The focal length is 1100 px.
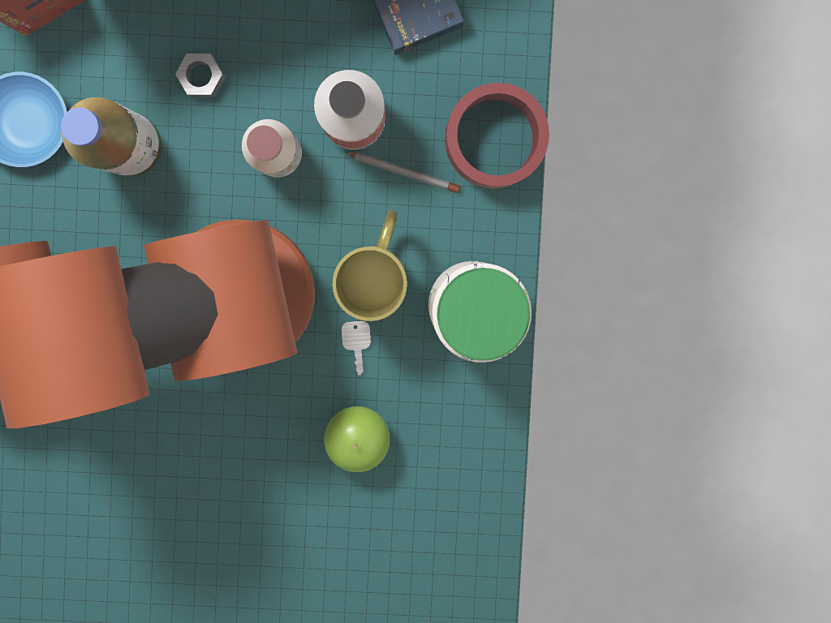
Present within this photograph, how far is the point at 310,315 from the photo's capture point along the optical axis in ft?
3.446

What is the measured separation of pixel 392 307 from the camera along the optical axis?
3.230 ft

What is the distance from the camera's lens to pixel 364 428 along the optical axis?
102.8 centimetres

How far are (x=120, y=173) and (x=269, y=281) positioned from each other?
209mm

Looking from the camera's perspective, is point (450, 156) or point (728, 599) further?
point (728, 599)

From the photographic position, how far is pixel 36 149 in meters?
1.054

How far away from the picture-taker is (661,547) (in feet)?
6.026

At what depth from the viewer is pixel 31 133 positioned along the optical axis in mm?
1056

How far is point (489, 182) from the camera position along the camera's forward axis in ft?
3.352

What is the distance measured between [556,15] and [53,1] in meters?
0.972

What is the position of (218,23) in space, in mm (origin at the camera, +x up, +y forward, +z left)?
(277, 1056, 189)

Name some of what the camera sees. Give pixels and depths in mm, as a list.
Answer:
- bowl [28,119]: 1055 mm

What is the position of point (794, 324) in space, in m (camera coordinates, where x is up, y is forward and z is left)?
(-0.022, 1.817, -0.626)

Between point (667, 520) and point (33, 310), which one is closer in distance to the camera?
point (33, 310)

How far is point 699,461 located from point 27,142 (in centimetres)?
121.8

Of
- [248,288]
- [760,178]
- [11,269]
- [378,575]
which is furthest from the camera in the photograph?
[760,178]

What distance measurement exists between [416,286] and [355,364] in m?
0.097

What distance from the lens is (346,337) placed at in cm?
107.3
